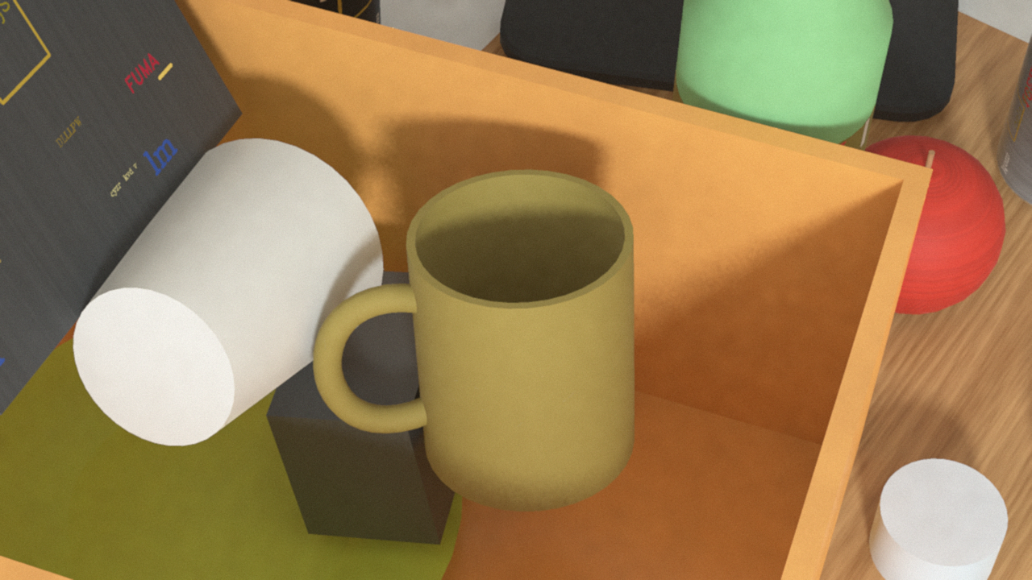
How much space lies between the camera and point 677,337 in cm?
82.1

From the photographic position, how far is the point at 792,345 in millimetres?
800

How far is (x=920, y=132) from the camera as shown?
95.9 cm

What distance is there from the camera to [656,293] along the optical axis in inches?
31.67

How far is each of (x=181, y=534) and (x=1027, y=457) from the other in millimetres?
348

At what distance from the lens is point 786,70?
2.342 ft

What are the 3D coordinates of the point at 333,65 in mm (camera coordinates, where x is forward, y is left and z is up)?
(767, 69, 85)

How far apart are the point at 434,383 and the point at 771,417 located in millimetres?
195

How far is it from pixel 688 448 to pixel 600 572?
0.071 metres

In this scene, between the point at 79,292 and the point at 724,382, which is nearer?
the point at 79,292

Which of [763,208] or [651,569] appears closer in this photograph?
[763,208]

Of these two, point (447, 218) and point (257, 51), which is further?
point (257, 51)

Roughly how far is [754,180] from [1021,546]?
0.201 meters

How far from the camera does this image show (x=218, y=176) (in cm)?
70.9

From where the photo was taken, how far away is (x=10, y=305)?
25.28 inches

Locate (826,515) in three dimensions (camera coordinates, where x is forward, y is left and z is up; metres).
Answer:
(0.624, -0.095, -0.069)

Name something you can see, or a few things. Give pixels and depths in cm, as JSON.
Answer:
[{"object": "cap", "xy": [938, 524], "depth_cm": 79.0}, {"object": "mug", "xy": [503, 365], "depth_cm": 67.4}]

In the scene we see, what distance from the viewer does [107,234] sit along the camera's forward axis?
27.00 inches
